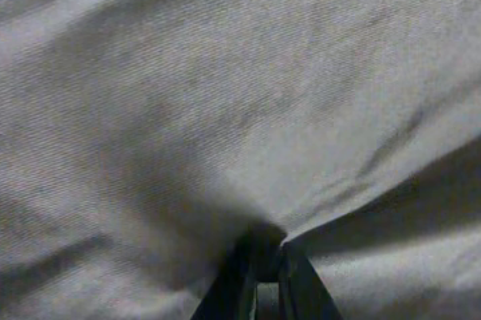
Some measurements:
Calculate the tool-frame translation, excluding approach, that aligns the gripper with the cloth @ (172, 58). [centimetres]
Left: 1.7 cm and up: 4.7 cm.
